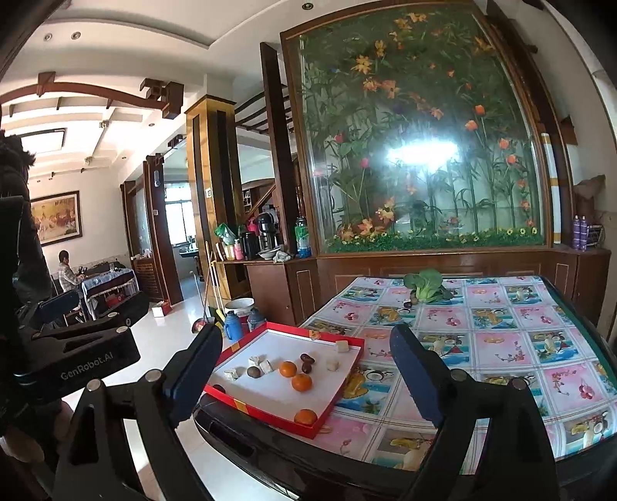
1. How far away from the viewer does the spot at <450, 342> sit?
0.43 meters
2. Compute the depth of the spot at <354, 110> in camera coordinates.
1.48 meters
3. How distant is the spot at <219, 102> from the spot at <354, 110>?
1.62 meters
